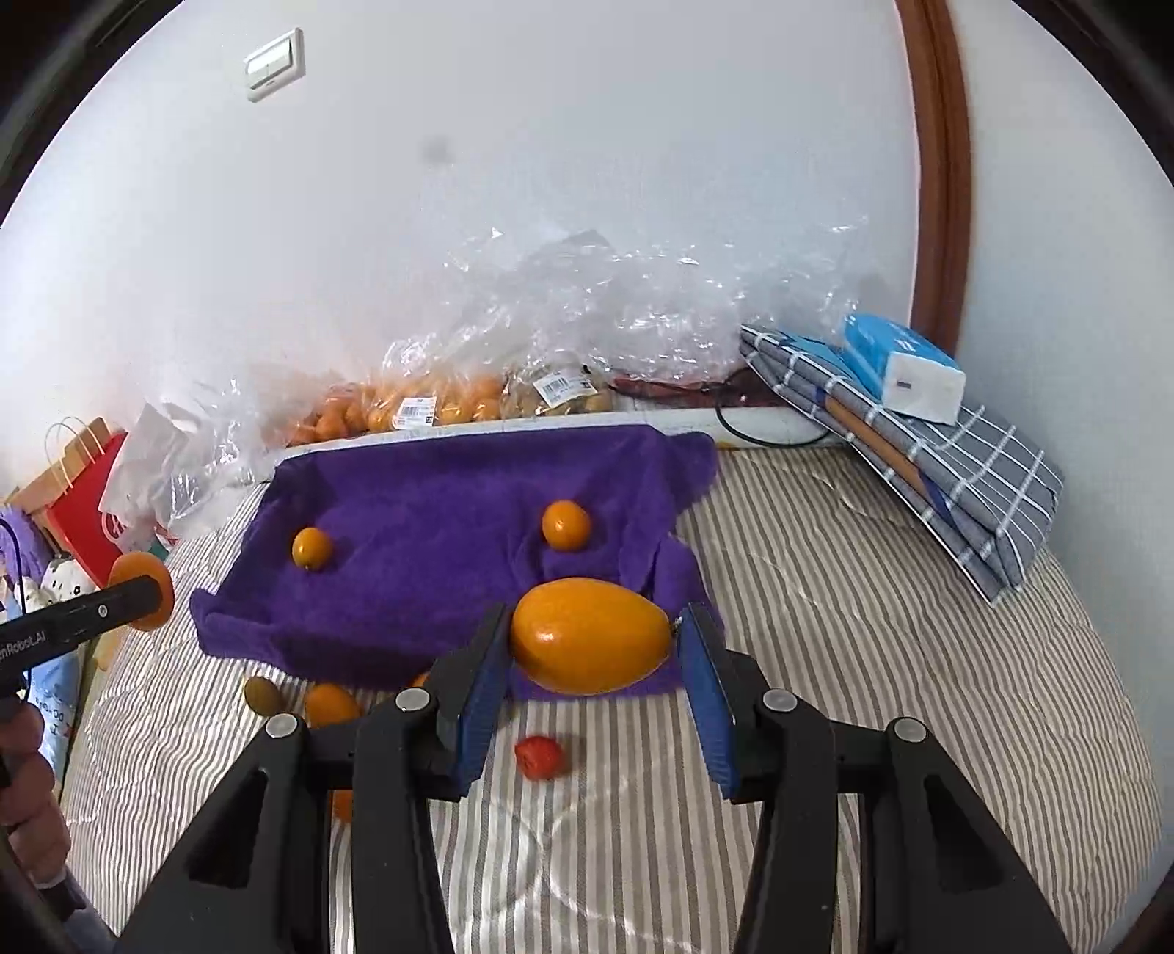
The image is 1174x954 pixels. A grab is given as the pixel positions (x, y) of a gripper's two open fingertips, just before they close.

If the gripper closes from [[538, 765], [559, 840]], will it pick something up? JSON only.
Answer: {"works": false, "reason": "finger_hits_object"}

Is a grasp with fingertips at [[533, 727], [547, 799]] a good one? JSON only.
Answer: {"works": true}

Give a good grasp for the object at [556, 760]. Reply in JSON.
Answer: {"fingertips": [[505, 784], [580, 738]]}

